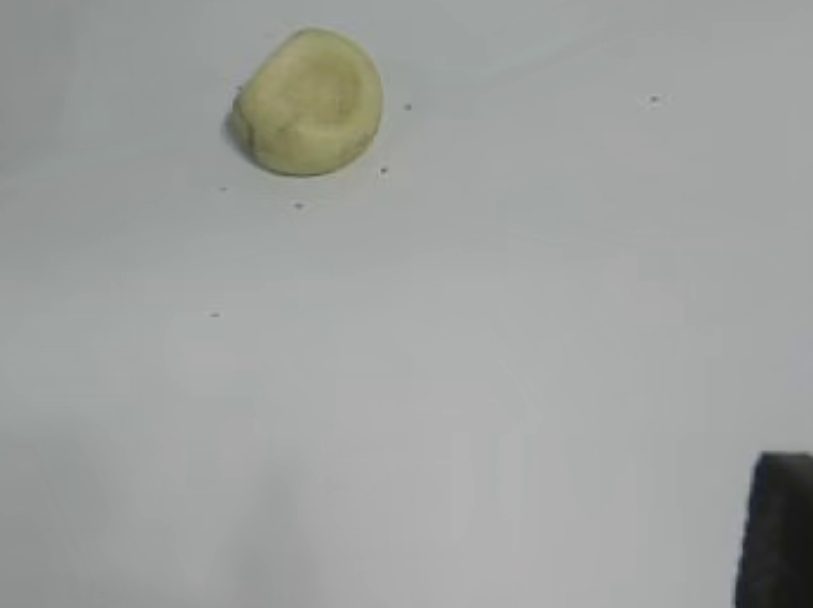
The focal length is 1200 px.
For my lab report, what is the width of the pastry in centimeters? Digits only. 6.3
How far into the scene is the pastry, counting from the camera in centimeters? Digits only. 47.4
